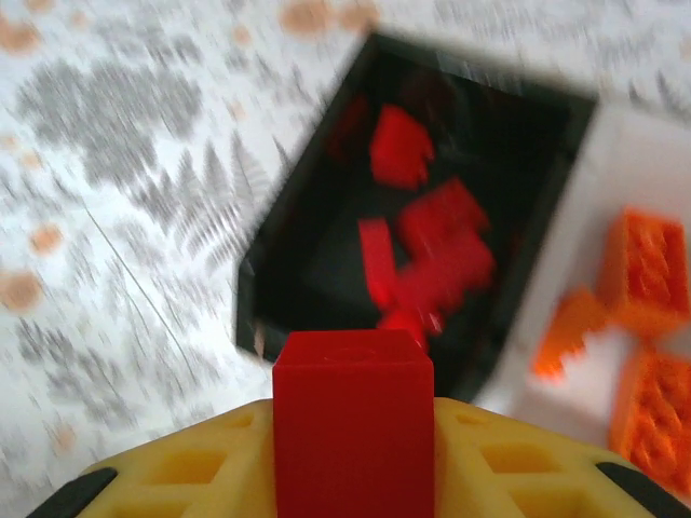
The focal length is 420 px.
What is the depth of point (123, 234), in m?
0.288
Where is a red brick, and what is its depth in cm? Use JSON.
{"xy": [353, 399], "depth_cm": 7.6}
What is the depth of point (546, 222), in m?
0.180
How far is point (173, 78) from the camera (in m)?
0.319
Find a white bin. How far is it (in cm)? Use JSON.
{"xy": [632, 140], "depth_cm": 20.0}
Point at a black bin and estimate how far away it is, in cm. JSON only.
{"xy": [313, 259], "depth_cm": 25.9}
